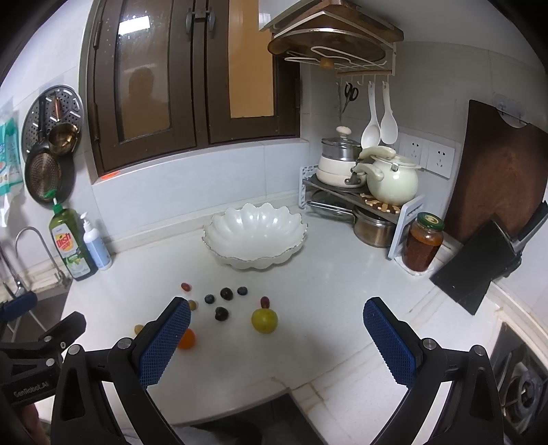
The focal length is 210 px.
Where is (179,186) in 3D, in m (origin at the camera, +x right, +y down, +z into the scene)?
(-0.306, -0.153, 0.598)

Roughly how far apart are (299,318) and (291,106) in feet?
2.366

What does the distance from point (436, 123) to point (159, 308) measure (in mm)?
865

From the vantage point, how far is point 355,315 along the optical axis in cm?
38.9

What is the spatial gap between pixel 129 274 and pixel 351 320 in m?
0.582

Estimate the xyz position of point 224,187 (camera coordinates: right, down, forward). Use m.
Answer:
(-0.176, -0.159, 0.674)

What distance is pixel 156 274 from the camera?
0.492 meters

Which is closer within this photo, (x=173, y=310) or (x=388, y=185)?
(x=173, y=310)

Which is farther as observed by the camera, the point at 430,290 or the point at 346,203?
the point at 346,203

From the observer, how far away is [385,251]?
1.863ft

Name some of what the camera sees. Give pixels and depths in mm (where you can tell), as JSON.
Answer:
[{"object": "yellow-green fruit", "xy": [264, 319], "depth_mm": 348}, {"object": "jar", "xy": [423, 241], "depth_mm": 431}, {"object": "kettle", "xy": [392, 180], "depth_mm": 477}, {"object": "dark cutting board", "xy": [500, 171]}, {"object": "white scalloped bowl", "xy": [255, 236], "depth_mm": 629}]

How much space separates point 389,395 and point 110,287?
68.8cm

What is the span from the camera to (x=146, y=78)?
1.406ft

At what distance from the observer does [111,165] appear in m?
0.500

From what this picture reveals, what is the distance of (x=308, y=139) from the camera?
0.741m

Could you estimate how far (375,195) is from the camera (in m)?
0.545

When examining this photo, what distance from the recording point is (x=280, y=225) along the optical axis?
645 mm

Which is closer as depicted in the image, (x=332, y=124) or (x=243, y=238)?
(x=243, y=238)
